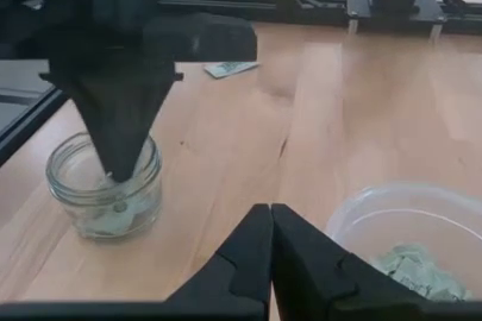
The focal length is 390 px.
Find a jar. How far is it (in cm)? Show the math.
Location: (112, 208)
Edges: (49, 186), (160, 186)
Size in pixels = 160 − 49 = 111 px
Actual size ≈ 6.7 cm
Depth = focal length × actual size ÷ size in pixels = 390 × 6.7 ÷ 111 = 23.5 cm
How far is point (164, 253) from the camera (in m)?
0.25
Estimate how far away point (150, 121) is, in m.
0.24
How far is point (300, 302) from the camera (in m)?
0.08
